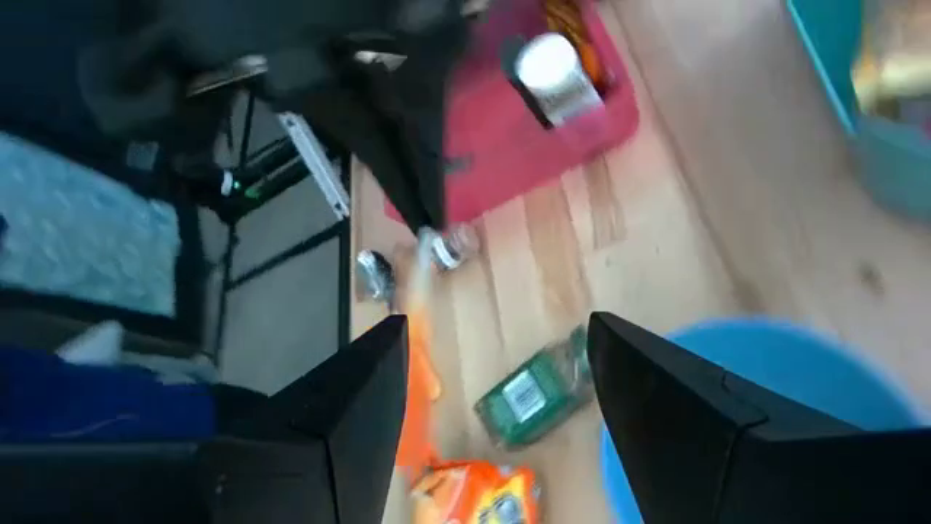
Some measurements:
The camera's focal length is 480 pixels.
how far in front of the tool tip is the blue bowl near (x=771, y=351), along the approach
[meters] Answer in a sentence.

Along the tool axis, the blue bowl near (x=771, y=351) sits beyond the tool tip by 0.136 meters.

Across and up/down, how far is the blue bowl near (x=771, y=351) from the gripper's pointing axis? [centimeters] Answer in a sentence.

In gripper coordinates, pointing the fingers straight at the blue bowl near (x=771, y=351) calls for a shift of 16.4 centimeters right and 8.7 centimeters down.

